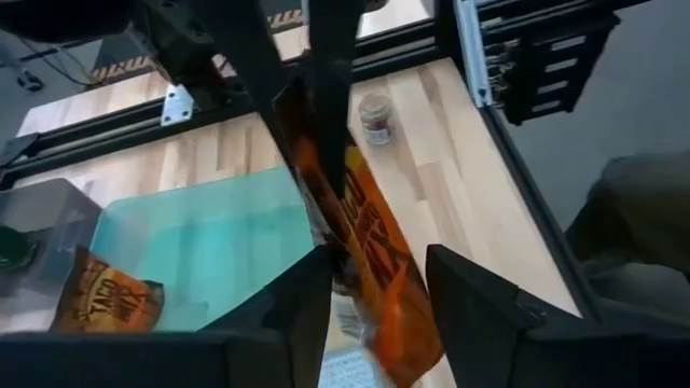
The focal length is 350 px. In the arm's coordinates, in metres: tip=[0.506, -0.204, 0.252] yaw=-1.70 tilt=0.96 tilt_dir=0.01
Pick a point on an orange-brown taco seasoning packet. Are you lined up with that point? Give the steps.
Orange-brown taco seasoning packet: at (111, 302)
Going straight down, the gripper lands at: (387, 282)
Gap right in the image ≈ -0.282 m
Gap up in the image ≈ 0.059 m, after correcting for the viewing angle (in raw pixels, the point is below the landing spot)
Image right, in the arm's axes = (cos(yaw), sin(yaw)) = (cos(-1.70), sin(-1.70)) = (-0.129, -0.992)
Image up, in the arm's axes = (-sin(yaw), cos(yaw)) = (0.992, -0.129)
Move = gap right · image right + gap up · image up = -0.282 · (-0.129, -0.992) + 0.059 · (0.992, -0.129) = (0.095, 0.272) m
Goal = tip + move = (0.506, -0.204) + (0.095, 0.272) = (0.601, 0.068) m
Length of the move = √(0.095² + 0.272²) = 0.288 m
Lined up (within 0.02 m)? 0.288 ≥ 0.02, so no
